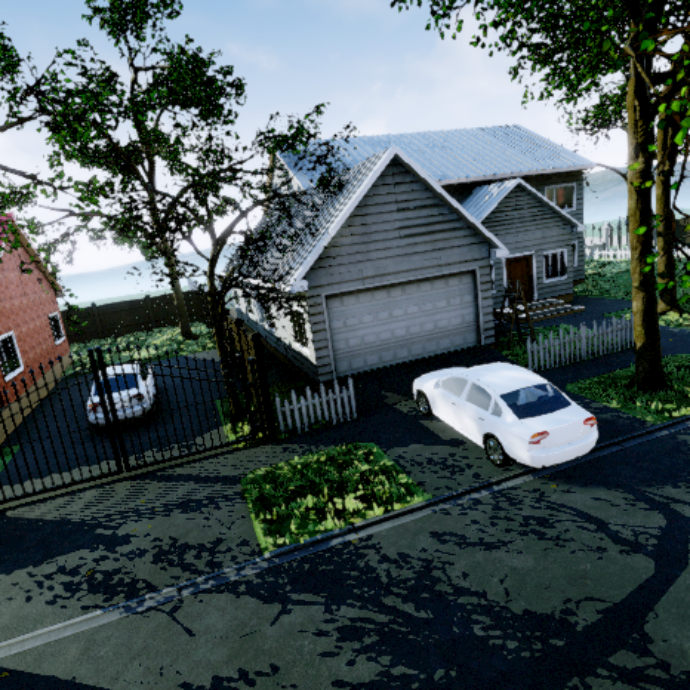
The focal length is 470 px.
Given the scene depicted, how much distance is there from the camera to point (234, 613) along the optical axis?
6.29m

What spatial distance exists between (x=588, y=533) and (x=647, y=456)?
2.86m

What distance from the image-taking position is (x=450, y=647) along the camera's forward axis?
17.7 ft

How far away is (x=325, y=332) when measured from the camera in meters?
13.4

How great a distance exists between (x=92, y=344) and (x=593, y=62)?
28.0m

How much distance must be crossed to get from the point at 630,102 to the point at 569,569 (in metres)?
9.53

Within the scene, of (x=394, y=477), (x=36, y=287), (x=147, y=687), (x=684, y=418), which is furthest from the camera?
(x=36, y=287)

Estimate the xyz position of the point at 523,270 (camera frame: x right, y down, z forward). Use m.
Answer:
(8.01, -3.38, 21.60)

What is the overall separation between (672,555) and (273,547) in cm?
564

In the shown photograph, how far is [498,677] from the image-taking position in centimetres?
498

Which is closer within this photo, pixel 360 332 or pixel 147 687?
pixel 147 687

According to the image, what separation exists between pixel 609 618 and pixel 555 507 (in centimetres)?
228

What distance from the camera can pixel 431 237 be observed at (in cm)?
1414

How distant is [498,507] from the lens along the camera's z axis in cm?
794

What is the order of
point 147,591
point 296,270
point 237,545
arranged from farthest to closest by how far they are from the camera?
point 296,270, point 237,545, point 147,591

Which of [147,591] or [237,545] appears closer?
[147,591]

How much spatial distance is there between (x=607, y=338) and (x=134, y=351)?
21217 millimetres

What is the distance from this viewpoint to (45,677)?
5635 millimetres

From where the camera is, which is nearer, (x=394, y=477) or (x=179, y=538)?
(x=179, y=538)

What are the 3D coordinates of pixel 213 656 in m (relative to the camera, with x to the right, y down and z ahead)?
(-1.58, 3.74, 5.65)

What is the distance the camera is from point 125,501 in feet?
30.9

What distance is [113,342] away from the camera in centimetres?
2821

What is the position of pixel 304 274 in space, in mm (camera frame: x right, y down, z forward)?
(-1108, -1889, 12675)
